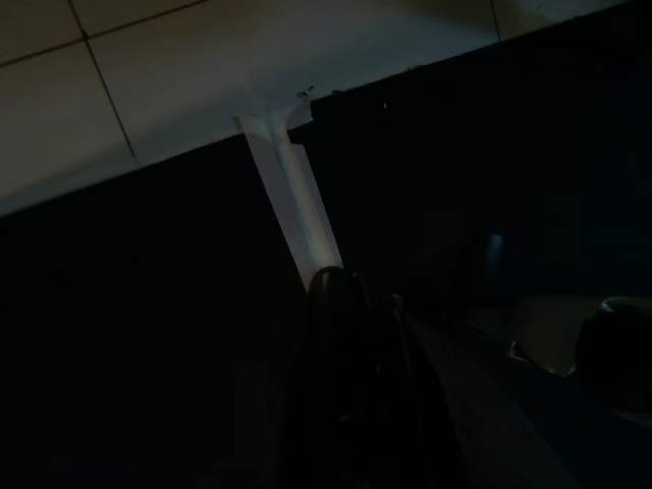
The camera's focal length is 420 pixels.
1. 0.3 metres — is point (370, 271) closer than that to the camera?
No.
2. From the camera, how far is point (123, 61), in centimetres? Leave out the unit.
61.5
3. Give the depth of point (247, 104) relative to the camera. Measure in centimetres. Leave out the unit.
63.6
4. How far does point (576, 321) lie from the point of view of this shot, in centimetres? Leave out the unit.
41.5
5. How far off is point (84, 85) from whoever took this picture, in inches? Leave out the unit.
24.2
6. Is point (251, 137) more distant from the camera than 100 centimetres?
No.
